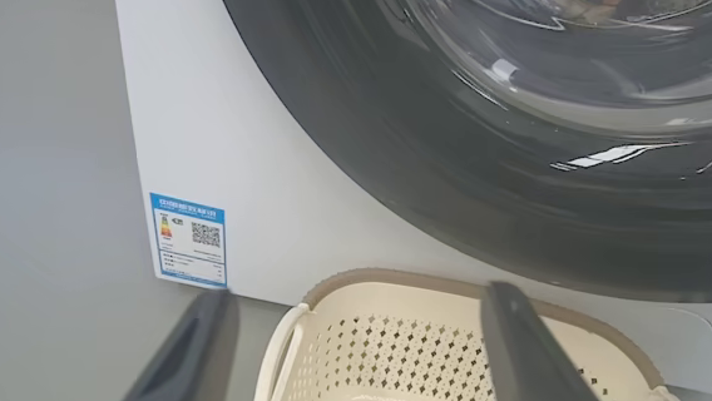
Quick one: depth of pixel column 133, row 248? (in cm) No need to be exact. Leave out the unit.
64
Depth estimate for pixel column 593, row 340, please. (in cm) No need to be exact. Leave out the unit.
48
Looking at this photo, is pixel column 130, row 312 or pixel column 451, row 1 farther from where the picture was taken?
pixel column 130, row 312
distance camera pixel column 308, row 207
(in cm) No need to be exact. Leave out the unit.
50
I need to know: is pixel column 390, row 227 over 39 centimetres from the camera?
Yes
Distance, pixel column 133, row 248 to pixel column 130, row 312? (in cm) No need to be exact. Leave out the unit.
8
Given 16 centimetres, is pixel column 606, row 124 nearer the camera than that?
No
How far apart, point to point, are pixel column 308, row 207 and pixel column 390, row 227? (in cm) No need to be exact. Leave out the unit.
7
